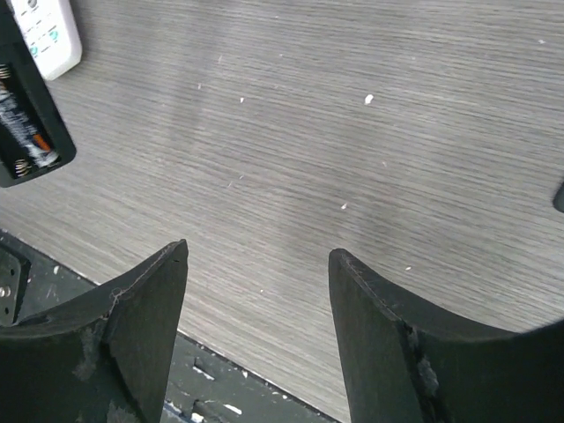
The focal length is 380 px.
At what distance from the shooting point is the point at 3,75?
0.14m

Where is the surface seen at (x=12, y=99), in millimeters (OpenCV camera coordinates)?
(-108, -45, 146)

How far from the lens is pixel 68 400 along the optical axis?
0.197ft

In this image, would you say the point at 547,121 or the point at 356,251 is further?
the point at 356,251

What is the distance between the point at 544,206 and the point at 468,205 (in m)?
0.03

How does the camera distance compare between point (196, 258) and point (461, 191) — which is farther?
point (196, 258)

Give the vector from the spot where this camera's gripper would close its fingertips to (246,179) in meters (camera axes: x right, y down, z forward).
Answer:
(-0.013, -0.038, 0.099)

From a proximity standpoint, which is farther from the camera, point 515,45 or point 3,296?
point 3,296

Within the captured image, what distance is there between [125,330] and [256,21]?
0.700 ft

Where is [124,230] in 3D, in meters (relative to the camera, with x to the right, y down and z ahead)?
(-0.123, 0.015, 0.292)

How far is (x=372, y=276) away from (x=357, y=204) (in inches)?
4.48

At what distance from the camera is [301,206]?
0.773ft

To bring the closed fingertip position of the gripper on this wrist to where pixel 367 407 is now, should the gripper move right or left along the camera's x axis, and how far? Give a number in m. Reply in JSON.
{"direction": "right", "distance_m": 0.031}

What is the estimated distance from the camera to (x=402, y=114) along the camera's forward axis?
0.21 meters

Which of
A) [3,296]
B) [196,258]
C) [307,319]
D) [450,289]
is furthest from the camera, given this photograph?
[3,296]

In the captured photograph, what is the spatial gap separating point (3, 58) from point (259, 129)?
13.8cm

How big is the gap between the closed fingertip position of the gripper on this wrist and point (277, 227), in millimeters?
94

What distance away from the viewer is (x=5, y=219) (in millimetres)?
349

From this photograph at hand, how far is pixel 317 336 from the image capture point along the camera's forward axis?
23.8 centimetres

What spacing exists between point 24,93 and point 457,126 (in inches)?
7.94

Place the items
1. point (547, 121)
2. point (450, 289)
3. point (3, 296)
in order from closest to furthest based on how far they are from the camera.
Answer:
point (547, 121), point (450, 289), point (3, 296)

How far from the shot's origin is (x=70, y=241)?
1.040ft

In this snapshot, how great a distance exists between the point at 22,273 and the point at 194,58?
0.826ft

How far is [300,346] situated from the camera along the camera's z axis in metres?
0.24

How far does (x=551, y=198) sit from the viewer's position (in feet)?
0.62

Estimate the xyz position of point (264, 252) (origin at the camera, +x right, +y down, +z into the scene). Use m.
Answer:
(-0.012, 0.027, 0.247)

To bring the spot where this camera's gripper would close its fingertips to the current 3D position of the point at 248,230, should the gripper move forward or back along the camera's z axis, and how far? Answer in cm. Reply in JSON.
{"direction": "forward", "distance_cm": 10.2}
